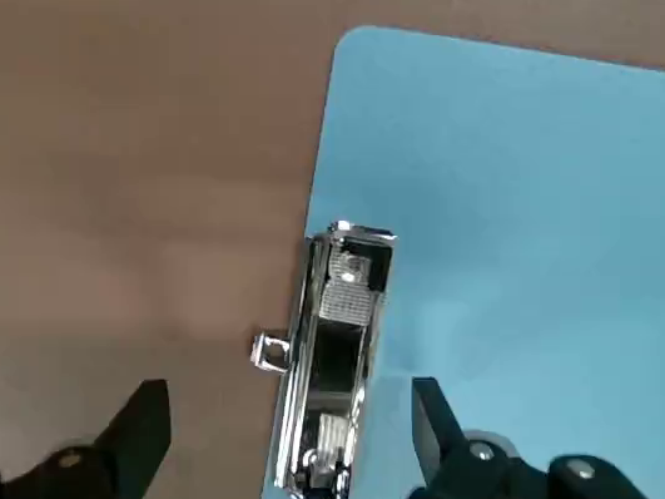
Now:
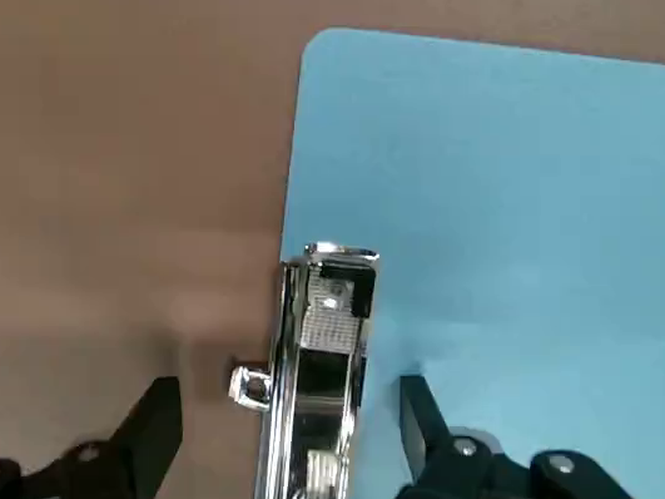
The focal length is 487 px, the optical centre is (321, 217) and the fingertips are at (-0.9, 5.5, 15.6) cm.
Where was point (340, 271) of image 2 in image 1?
[359, 247]
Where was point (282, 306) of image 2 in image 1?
[304, 277]
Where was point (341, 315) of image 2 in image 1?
[358, 288]
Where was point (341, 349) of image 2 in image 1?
[356, 320]
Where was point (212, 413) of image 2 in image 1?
[233, 375]
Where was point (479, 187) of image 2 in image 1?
[491, 176]
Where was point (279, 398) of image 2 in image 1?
[297, 363]
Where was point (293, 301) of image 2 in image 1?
[315, 274]
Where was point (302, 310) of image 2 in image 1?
[322, 282]
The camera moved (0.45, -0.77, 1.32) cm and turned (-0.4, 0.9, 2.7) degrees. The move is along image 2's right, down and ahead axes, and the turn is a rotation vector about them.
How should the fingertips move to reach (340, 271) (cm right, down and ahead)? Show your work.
In image 1: (359, 247)
Lens distortion: small
Without the rotation = (359, 247) rotated by (0.4, -0.9, -2.7) degrees = (353, 242)
Parallax in y = 242 − 271 = -29 px
Pixels from centre = 242 − 217 = 25 px
Depth = (focal length × move down − pixels from centre × move ahead) / parallax = (487 × (-0.77) − 25 × 1.32) / (-29) = (-374.99 − 33) / (-29) = -407.99 / (-29) = 14.1 cm
Right of the camera = (x − centre x) × depth / focal length = (340 − 321) × 14.1 / 487 = 0.6 cm
Down from the camera = (y − centre y) × depth / focal length = (271 − 217) × 14.1 / 487 = 1.6 cm
From the fingertips = (right, down, depth) − fingertips = (0.6, 1.6, 14.1) − (-0.9, 5.5, 15.6) = (1.5, -3.9, -1.5) cm
Between the fingers? no
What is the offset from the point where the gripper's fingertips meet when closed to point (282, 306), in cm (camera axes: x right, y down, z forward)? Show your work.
In image 1: (304, 277)
Lens distortion: small
Without the rotation = (304, 277) rotated by (0.4, -0.9, -2.7) degrees = (299, 275)
Parallax in y = 275 − 306 = -31 px
Pixels from centre = 275 − 217 = 58 px
Depth = (focal length × move down − pixels from centre × move ahead) / parallax = (487 × (-0.77) − 58 × 1.32) / (-31) = (-374.99 − 76.56) / (-31) = -451.55 / (-31) = 14.6 cm
Right of the camera = (x − centre x) × depth / focal length = (282 − 321) × 14.6 / 487 = -1.2 cm
Down from the camera = (y − centre y) × depth / focal length = (306 − 217) × 14.6 / 487 = 2.7 cm
From the fingertips = (right, down, depth) − fingertips = (-1.2, 2.7, 14.6) − (-0.9, 5.5, 15.6) = (-0.3, -2.8, -1.0) cm
Between the fingers? no
